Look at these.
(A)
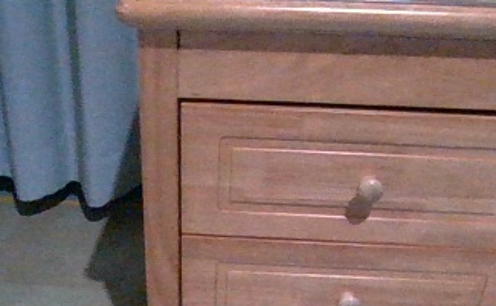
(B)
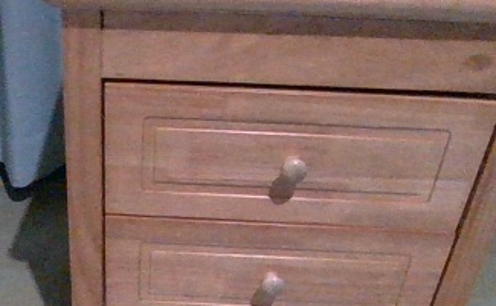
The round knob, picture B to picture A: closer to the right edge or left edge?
right edge

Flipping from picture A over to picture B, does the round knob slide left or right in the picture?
left

